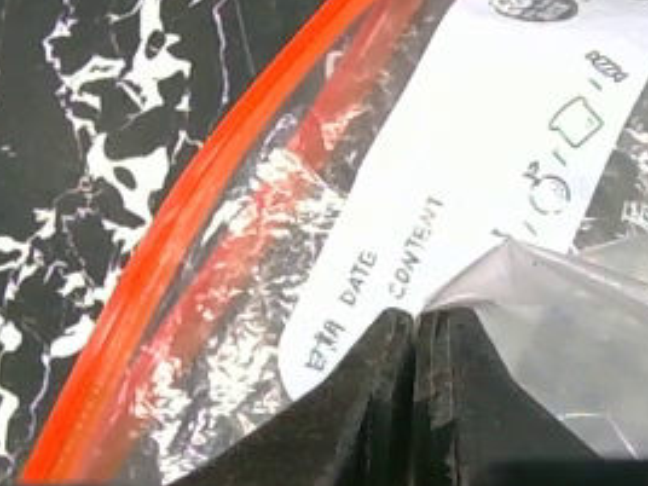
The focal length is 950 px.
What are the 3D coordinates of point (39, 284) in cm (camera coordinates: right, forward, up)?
(-8.5, 30.4, -1.2)

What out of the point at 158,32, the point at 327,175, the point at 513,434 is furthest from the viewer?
the point at 158,32

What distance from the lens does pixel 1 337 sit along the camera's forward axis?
0.305 metres

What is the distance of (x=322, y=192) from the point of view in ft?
0.730

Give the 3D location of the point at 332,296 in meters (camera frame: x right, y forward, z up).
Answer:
(0.002, 0.210, -0.011)

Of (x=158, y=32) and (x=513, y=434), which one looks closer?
(x=513, y=434)

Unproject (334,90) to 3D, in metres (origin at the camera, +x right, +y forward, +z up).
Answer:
(0.003, 0.235, 0.037)

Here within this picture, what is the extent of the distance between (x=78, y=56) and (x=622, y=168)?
173mm

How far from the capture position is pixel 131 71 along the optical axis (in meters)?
0.306

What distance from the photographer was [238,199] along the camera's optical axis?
0.754 feet

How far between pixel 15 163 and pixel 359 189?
14.1 centimetres

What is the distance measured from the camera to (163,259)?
0.236 meters

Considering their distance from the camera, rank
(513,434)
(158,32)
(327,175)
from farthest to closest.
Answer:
(158,32)
(327,175)
(513,434)

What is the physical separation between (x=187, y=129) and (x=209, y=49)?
26 mm

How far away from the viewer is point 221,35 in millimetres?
299

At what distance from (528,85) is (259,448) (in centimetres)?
14.9

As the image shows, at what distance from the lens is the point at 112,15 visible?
1.020ft

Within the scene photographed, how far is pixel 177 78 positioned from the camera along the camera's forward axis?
30.1cm

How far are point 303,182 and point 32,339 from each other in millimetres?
120

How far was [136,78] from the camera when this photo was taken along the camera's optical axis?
0.305 meters

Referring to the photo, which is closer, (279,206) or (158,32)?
(279,206)

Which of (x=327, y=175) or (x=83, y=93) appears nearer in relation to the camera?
(x=327, y=175)

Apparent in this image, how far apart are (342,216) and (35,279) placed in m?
0.127
